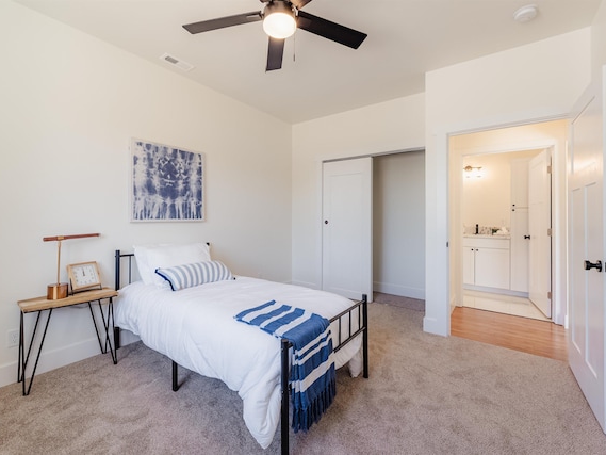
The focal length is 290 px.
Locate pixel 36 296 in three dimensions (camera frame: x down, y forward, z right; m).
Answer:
(0.54, 2.15, -2.08)

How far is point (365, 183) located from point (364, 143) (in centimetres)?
58

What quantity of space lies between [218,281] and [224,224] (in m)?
1.15

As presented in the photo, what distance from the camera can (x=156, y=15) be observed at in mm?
2201

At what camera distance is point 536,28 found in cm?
245

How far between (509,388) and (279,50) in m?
2.93

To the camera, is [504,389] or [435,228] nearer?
[504,389]

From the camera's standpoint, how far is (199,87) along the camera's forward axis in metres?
3.32

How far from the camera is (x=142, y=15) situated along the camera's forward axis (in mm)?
2200

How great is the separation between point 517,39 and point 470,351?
282 cm

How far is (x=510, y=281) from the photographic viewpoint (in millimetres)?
4584

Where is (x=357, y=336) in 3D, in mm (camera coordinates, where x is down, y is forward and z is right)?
(823, 2184, 407)

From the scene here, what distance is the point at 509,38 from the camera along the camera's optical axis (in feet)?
8.48

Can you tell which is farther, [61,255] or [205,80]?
[205,80]

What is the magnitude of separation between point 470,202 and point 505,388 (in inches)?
161

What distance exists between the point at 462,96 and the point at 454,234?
1.66m

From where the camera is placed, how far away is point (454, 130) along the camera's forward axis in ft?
9.84

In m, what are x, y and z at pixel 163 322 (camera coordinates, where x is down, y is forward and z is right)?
(0.69, 2.04, -1.02)

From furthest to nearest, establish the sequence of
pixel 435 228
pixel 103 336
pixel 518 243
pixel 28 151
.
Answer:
pixel 518 243 > pixel 435 228 > pixel 103 336 > pixel 28 151

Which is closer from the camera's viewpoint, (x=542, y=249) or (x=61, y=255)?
(x=61, y=255)

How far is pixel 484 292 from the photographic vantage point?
192 inches

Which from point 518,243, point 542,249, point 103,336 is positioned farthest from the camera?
point 518,243

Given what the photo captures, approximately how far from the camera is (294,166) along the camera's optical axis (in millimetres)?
4850
